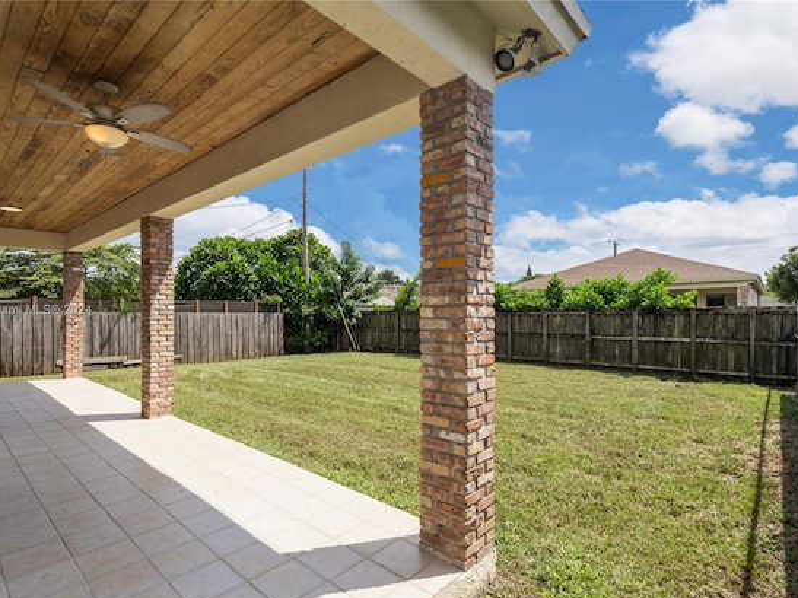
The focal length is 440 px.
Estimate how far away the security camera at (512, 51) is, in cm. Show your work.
Opposite edges: (493, 56), (540, 56)
Actual size ≈ 26.5 cm
Size in the image = 540 - 493 = 47 px
Depth = focal length × actual size / size in the image = 440 × 26.5 / 47 = 248.1 cm
